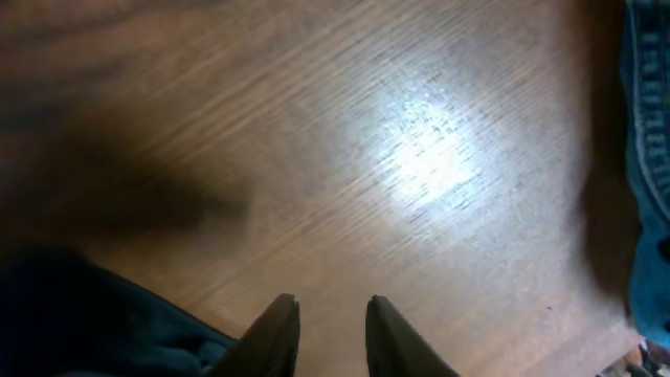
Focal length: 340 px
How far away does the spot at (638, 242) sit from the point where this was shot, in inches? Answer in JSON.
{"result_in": 8.4}

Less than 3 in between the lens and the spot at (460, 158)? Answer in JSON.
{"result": false}

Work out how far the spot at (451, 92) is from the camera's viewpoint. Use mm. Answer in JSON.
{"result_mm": 122}

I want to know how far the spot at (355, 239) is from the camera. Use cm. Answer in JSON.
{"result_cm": 13.7}

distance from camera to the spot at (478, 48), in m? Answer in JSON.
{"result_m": 0.118}

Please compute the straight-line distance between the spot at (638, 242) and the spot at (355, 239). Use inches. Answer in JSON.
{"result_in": 7.9}

